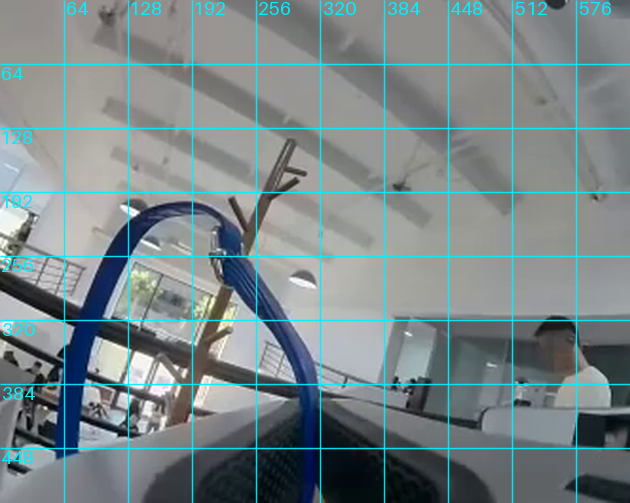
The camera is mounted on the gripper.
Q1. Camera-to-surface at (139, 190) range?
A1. 18.5 ft

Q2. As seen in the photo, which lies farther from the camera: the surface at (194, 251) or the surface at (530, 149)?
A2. the surface at (194, 251)

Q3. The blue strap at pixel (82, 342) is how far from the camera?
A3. 0.3 ft

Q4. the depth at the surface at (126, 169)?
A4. 17.4 ft

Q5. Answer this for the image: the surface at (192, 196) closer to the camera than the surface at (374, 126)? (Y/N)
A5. N

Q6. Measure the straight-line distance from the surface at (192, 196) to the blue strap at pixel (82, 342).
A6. 20.5 ft

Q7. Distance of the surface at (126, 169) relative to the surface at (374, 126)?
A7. 16.8 ft

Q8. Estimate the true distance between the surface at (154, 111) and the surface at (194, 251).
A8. 12.3 ft

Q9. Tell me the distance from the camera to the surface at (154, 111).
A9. 13.2 ft

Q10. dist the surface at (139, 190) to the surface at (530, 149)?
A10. 22.4 ft

